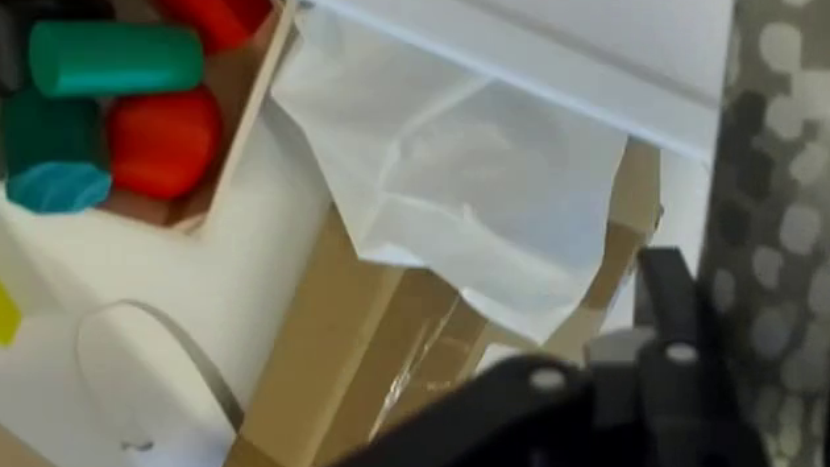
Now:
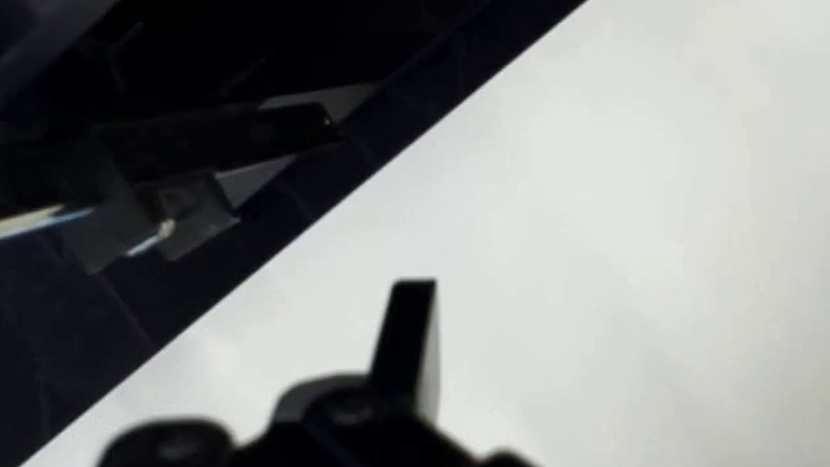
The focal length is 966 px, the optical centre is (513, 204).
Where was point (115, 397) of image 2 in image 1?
out of view
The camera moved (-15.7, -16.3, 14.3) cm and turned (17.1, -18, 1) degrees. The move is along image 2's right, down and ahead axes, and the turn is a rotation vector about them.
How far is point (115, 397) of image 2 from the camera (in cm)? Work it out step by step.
Same point in image 1: out of view, so can't triangulate
Depth by eye ≈ 34.7 cm
